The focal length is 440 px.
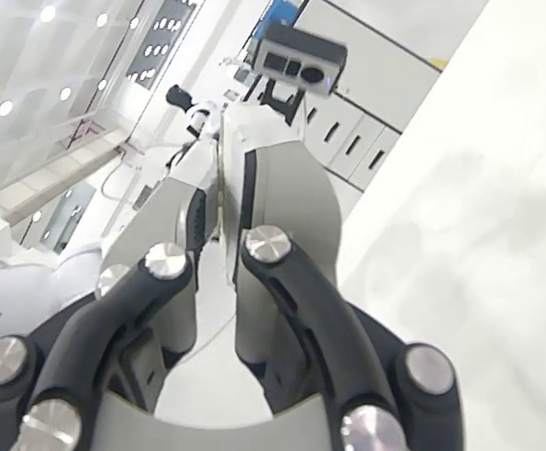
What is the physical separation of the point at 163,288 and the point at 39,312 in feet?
1.74

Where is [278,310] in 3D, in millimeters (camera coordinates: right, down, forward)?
(2, 15, 87)

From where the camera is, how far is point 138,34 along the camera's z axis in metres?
5.91

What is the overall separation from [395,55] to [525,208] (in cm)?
223.7

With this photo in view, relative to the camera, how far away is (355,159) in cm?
270.1

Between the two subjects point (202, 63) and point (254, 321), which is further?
point (202, 63)

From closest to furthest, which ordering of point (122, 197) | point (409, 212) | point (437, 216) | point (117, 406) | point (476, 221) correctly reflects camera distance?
point (117, 406) → point (476, 221) → point (437, 216) → point (409, 212) → point (122, 197)

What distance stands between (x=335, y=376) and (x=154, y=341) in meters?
0.03

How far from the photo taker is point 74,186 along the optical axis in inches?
229.77

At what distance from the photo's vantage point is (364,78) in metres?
2.43

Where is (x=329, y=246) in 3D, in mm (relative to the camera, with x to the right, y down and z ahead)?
(13, 4, 102)

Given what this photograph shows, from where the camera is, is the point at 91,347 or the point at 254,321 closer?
the point at 91,347

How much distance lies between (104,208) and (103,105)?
1539mm

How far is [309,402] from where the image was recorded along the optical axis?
0.07 meters

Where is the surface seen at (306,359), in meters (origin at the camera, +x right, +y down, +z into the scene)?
(0.006, 0.022, 0.080)

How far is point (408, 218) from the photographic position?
0.54m

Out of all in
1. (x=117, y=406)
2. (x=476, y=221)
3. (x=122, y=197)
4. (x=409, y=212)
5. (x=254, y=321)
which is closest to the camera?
(x=117, y=406)

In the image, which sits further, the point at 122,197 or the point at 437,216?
the point at 122,197

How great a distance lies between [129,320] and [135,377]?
0.01m

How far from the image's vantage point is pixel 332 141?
2649mm

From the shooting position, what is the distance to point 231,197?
112mm

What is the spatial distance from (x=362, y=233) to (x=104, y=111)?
6.25m

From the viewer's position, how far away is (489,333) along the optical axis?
13.90 inches
